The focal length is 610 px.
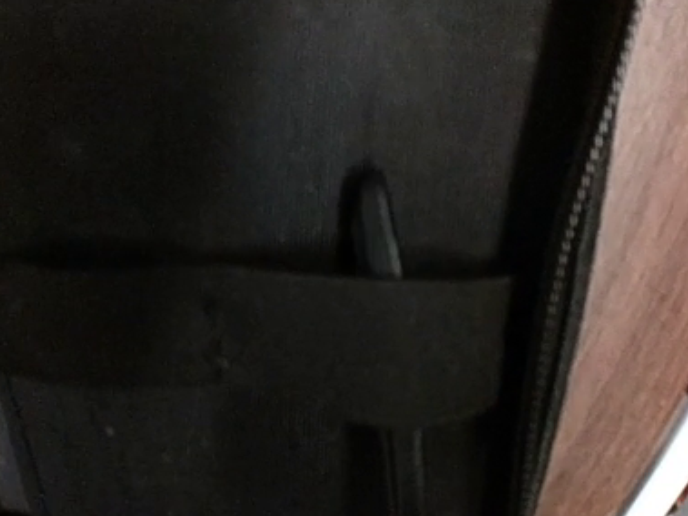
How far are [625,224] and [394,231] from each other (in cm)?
3.7

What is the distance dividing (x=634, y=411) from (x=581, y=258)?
0.129 feet

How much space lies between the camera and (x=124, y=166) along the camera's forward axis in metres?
0.08

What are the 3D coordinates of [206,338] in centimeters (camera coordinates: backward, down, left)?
(-8.0, 1.1, 1.9)

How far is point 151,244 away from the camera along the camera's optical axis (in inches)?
3.13

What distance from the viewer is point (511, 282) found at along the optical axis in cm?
7.8

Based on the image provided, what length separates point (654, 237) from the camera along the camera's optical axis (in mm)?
87

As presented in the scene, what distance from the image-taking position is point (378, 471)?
0.09 meters

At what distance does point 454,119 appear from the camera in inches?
2.98

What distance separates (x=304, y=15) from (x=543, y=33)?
30 mm

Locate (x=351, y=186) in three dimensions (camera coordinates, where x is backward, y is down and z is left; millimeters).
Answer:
(-77, -9, -1)

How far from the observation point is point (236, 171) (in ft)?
0.25

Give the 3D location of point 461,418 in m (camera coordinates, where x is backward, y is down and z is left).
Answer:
(-0.082, 0.022, -0.016)

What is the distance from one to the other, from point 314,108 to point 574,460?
74mm

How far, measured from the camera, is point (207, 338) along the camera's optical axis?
0.08m

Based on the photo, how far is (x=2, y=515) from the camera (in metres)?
0.09

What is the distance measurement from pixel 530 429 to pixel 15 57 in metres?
0.09

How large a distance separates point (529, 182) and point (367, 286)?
2.6 cm
